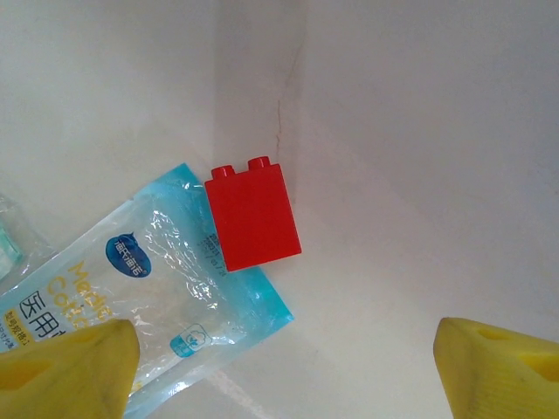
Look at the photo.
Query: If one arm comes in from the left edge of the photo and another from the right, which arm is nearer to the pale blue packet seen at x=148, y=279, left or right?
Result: left
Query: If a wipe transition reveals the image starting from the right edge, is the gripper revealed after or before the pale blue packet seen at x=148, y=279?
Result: before
